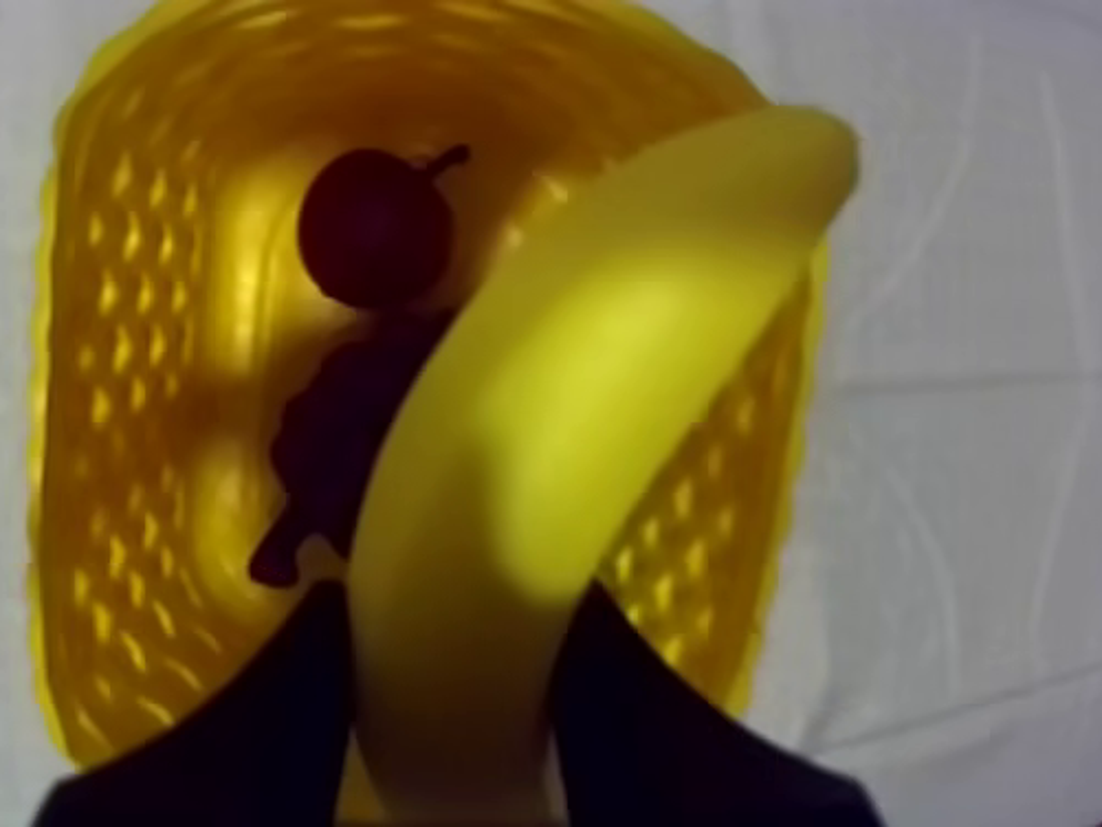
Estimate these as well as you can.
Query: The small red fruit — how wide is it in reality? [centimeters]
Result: 4.6 cm.
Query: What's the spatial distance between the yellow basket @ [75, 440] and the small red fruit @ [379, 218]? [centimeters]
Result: 11.3 cm.
